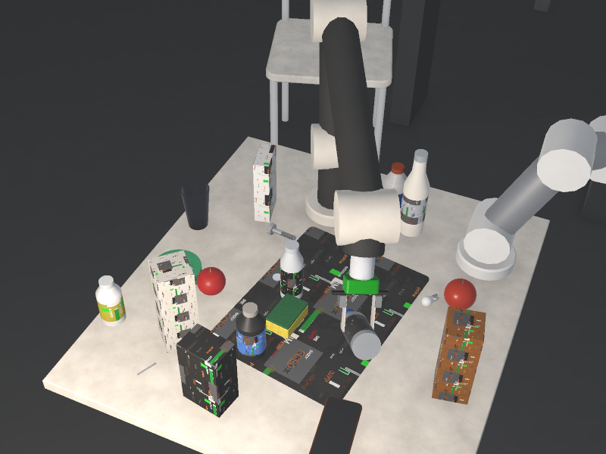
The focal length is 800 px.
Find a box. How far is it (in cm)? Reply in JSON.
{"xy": [208, 369], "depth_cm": 145.6}
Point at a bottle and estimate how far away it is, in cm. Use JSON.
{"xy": [415, 197], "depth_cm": 185.0}
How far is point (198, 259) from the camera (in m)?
1.830
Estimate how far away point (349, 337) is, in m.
1.542
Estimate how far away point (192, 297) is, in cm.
158.2
